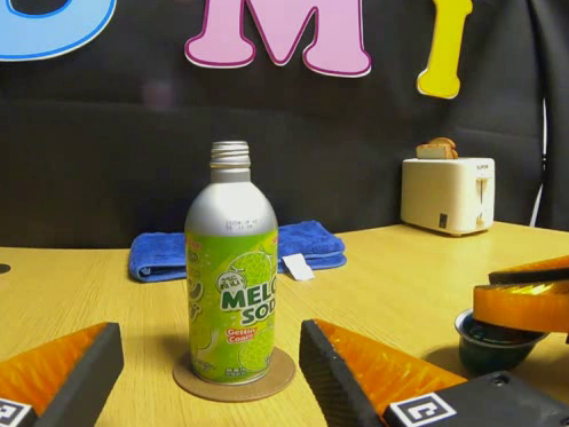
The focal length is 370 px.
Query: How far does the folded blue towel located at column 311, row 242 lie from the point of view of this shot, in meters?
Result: Around 0.617 meters.
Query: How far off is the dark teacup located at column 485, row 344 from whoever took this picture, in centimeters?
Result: 21.3 centimeters from the camera.
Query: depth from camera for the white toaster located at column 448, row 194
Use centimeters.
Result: Roughly 70.4 centimeters.
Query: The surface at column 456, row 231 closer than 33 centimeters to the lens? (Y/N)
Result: N
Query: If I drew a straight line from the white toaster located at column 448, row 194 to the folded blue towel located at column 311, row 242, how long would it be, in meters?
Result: Straight line: 0.318 meters.
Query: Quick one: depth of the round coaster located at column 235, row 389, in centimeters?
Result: Roughly 24.7 centimeters from the viewpoint.
